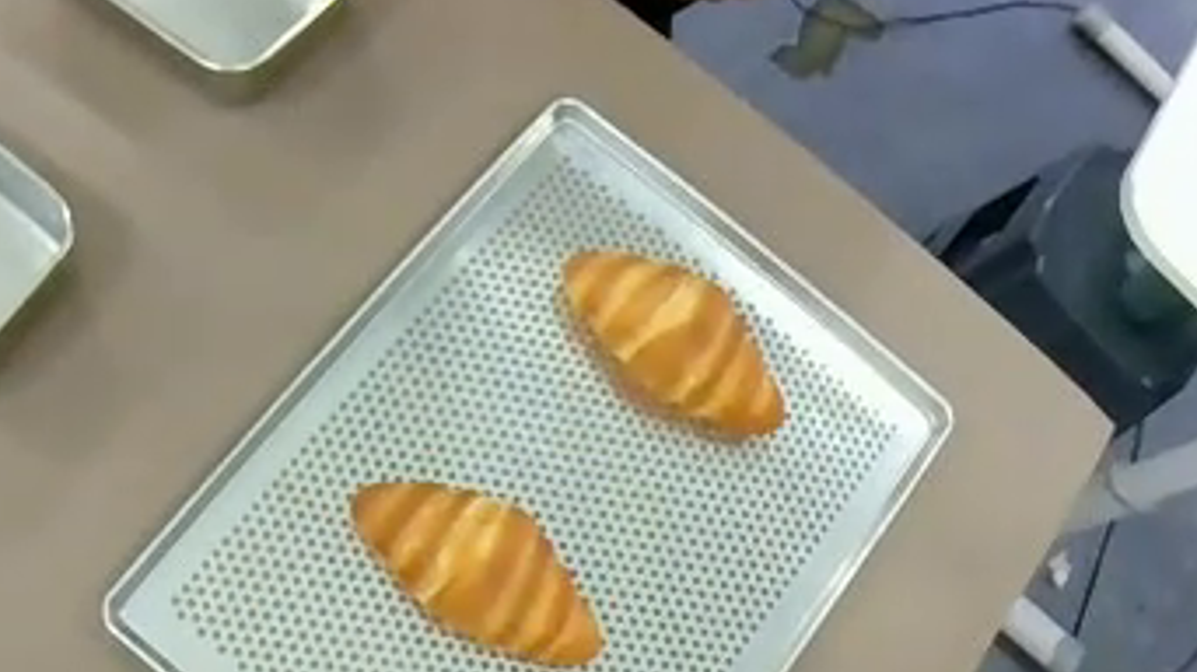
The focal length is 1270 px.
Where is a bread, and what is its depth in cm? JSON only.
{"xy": [470, 554], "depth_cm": 62.6}
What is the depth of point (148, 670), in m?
0.637
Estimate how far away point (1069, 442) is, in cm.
75.2
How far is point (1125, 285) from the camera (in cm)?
132.8
